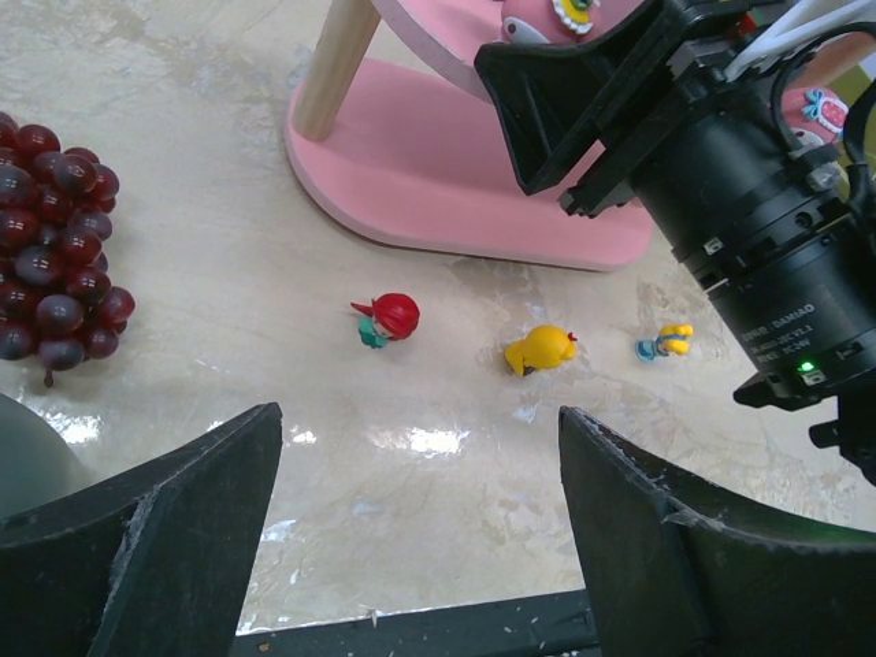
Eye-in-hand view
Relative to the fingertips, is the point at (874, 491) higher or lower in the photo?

Lower

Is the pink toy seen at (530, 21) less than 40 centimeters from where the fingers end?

Yes

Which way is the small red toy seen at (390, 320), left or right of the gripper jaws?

Left

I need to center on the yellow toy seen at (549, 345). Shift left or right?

Right

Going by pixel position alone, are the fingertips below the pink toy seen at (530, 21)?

Yes

